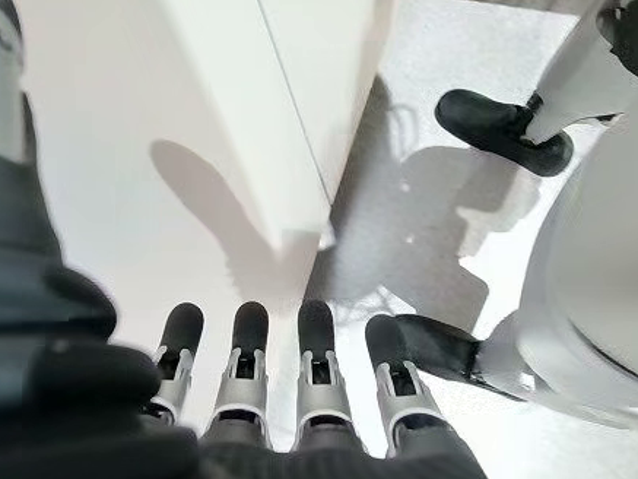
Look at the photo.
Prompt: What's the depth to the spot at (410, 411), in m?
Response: 0.099

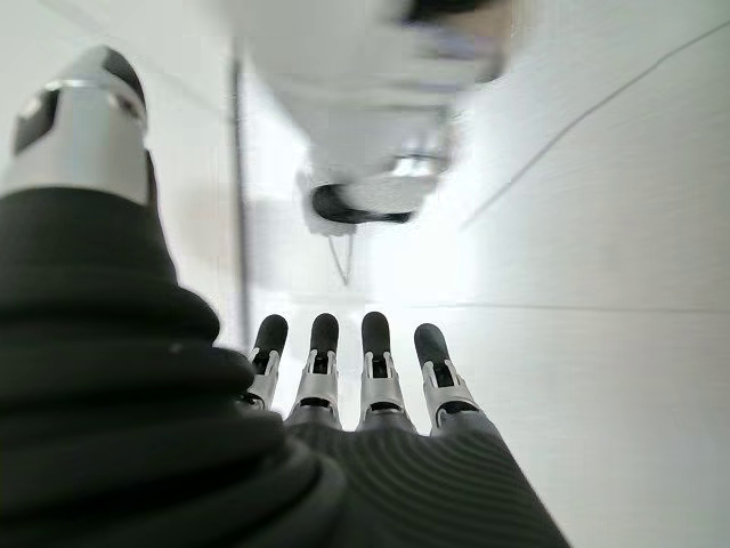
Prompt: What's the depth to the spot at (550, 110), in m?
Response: 0.611

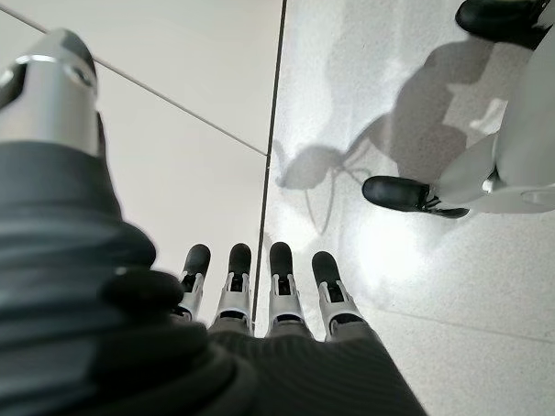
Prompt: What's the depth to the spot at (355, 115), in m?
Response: 0.633

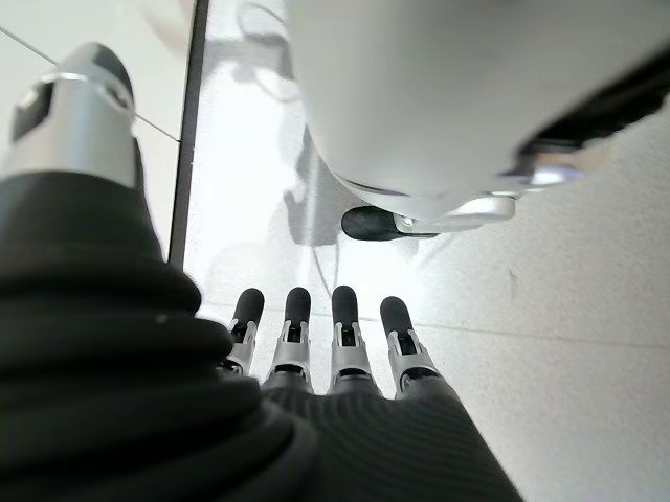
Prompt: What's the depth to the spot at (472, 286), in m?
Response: 0.609

